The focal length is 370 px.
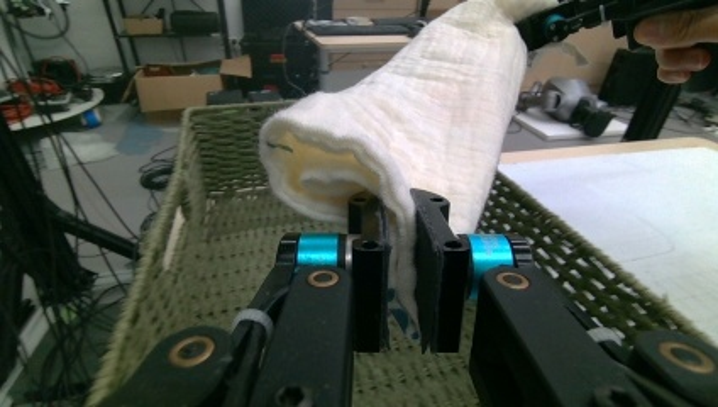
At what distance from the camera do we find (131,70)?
102.95 inches

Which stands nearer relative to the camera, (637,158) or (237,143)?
(237,143)

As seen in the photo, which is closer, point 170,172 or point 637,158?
point 637,158

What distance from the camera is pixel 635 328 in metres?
0.194

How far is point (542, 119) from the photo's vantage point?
8.204 ft

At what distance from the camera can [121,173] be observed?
1847 mm

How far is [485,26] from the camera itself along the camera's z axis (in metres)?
0.251

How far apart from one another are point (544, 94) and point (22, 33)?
341.0 cm

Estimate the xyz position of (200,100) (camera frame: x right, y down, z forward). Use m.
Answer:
(-1.006, -0.651, 2.323)

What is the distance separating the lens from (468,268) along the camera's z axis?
0.079 metres

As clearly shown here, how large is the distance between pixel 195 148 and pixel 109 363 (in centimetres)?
28.6

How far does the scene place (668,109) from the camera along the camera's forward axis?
1.329 metres

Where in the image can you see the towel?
[407, 128]

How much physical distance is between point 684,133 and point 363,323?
130.61 inches

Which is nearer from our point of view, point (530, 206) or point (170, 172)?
point (530, 206)

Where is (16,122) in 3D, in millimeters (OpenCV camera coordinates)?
(-1843, -433, 1962)

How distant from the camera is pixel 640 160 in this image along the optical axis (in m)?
0.604

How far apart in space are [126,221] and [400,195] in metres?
1.738
